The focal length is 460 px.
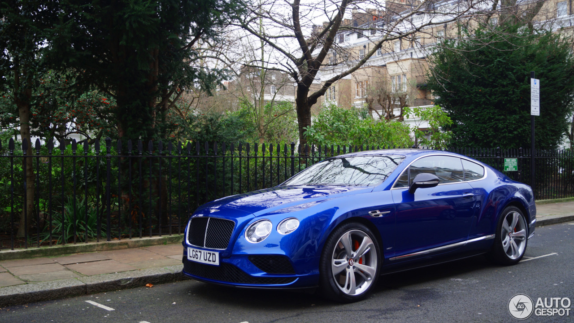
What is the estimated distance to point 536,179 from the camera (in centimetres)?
1509

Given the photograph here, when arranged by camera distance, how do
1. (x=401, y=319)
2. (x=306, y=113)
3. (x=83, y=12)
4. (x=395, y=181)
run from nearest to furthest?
1. (x=401, y=319)
2. (x=395, y=181)
3. (x=83, y=12)
4. (x=306, y=113)

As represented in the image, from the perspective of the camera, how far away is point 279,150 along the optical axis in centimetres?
859

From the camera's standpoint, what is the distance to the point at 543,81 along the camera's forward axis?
49.3ft

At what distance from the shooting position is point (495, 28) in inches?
519

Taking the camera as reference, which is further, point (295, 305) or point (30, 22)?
point (30, 22)

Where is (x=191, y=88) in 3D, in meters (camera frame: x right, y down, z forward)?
(-1.91, -1.45, 9.14)

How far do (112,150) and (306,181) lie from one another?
417cm

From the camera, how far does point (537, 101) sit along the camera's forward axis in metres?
11.9

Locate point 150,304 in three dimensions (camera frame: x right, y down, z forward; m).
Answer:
(-1.36, 1.43, 4.56)

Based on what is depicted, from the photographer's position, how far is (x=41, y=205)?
8.20 meters

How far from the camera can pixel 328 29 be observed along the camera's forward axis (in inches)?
444

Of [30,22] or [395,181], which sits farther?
[30,22]

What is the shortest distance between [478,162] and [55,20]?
6.55 m

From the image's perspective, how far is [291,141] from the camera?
27.1 meters

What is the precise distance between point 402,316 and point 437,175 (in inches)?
84.4

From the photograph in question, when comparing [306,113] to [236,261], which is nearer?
[236,261]

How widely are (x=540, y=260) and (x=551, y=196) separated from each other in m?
10.3

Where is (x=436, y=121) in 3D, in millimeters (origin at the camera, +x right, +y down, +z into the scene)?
(4369, -1159, 13375)

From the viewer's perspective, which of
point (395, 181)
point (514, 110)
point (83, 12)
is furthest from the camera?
point (514, 110)

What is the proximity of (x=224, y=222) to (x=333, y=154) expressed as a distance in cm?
523

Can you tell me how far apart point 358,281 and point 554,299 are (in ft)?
6.35

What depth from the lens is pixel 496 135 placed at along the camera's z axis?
1551 cm
